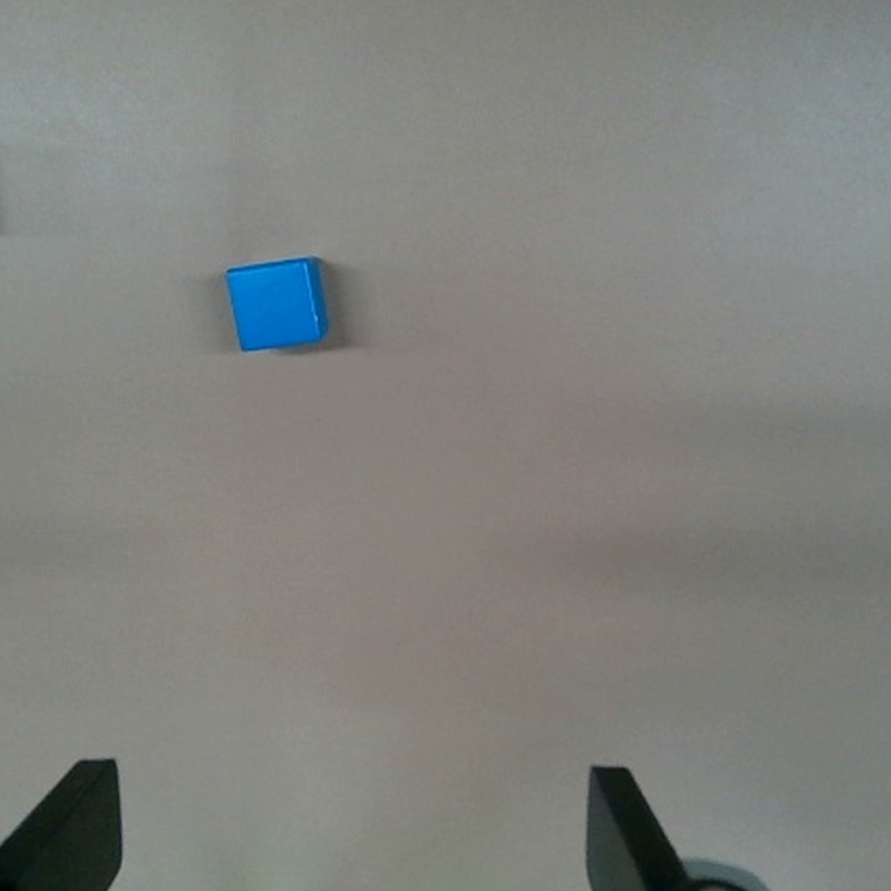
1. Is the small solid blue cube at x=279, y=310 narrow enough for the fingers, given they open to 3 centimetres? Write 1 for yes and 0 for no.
0
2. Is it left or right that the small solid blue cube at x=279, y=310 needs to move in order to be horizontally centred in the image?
right
